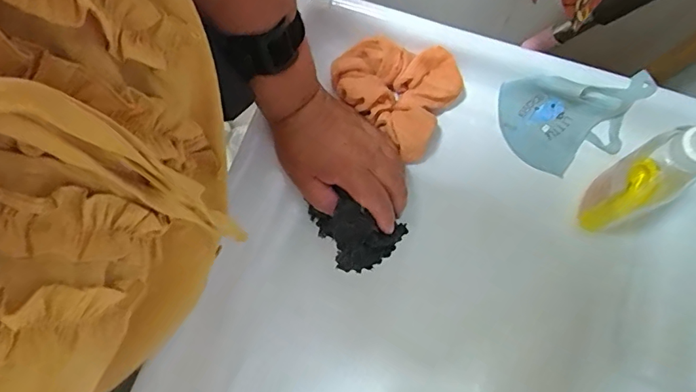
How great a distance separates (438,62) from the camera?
462mm

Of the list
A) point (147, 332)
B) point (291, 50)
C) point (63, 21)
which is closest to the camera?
point (63, 21)

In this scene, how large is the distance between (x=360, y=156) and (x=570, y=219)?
21.5 cm

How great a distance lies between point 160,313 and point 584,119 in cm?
41.2

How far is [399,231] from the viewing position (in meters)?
0.467

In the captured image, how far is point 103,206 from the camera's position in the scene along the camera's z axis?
0.198 m

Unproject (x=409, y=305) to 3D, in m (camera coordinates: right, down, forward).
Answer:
(0.069, 0.122, 0.544)

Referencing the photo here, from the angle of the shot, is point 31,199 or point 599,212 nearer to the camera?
point 31,199

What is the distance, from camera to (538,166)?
48.0cm

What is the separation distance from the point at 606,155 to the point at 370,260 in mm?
254

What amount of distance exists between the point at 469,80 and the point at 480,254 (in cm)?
18.0

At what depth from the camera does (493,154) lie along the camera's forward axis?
1.594 ft

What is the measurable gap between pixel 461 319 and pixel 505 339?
4.9 cm

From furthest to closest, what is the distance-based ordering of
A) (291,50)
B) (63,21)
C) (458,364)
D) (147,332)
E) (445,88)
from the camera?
(458,364) → (445,88) → (291,50) → (147,332) → (63,21)

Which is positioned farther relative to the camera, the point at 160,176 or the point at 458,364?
the point at 458,364

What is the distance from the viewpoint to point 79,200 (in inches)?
7.31

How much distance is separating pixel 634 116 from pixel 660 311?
0.600 ft

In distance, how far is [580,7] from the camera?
0.426 m

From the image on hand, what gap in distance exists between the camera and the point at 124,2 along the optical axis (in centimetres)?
18.4

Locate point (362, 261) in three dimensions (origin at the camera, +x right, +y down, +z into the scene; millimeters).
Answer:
(13, 61, 450)

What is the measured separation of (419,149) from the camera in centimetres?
45.9

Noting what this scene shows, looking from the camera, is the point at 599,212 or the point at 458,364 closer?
the point at 599,212

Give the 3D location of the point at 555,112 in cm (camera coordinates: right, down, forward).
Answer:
(20.3, -8.2, 47.4)
